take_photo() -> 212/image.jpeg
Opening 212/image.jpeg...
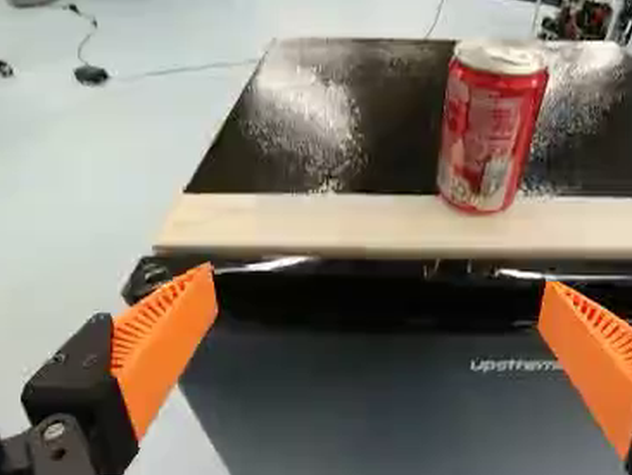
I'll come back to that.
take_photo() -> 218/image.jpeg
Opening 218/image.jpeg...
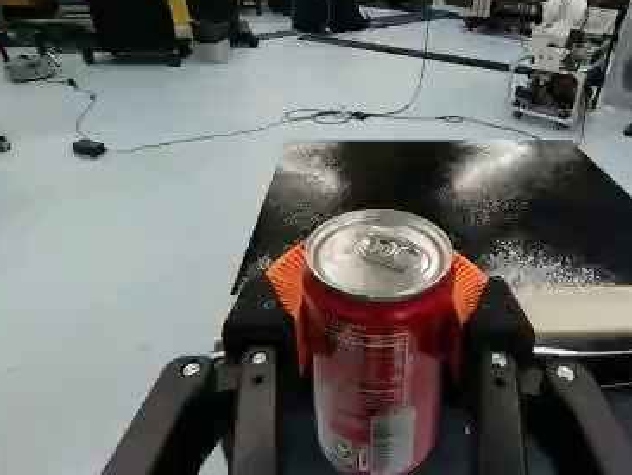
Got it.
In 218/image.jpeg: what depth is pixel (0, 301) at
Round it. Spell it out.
one hundred fifty-eight centimetres
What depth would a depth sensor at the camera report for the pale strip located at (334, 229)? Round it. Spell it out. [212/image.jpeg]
twenty-seven centimetres
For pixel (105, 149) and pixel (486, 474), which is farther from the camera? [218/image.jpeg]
pixel (105, 149)
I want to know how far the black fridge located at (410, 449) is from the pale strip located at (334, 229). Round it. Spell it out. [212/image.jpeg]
twenty-one centimetres
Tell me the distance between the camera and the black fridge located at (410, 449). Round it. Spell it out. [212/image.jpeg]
thirty-six centimetres
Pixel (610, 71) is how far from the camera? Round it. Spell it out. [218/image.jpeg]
two hundred eighty-three centimetres
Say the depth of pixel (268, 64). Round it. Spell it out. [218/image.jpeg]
four hundred eleven centimetres
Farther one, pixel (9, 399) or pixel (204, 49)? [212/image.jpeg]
pixel (204, 49)
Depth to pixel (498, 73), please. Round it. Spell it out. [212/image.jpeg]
twenty-one centimetres
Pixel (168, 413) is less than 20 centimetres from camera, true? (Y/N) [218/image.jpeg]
Y
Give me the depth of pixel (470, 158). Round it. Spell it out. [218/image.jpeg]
fifty-eight centimetres
